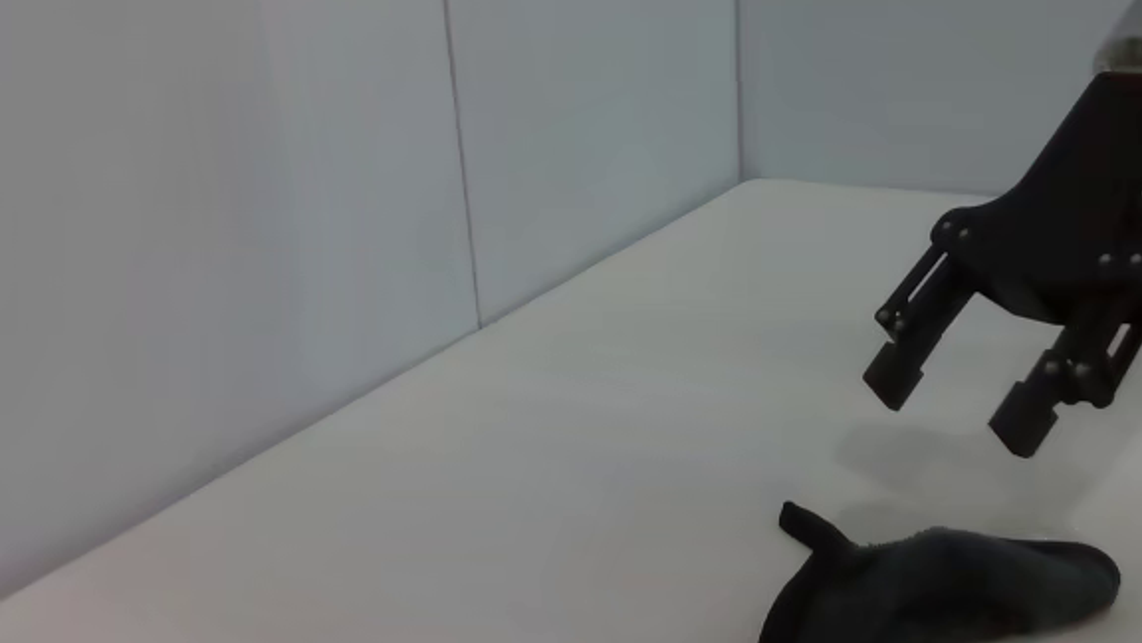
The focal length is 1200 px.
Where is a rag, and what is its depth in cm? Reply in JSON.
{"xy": [932, 598], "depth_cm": 44.1}
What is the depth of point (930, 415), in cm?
62.7
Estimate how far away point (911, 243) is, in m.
0.885
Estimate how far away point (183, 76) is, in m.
0.556
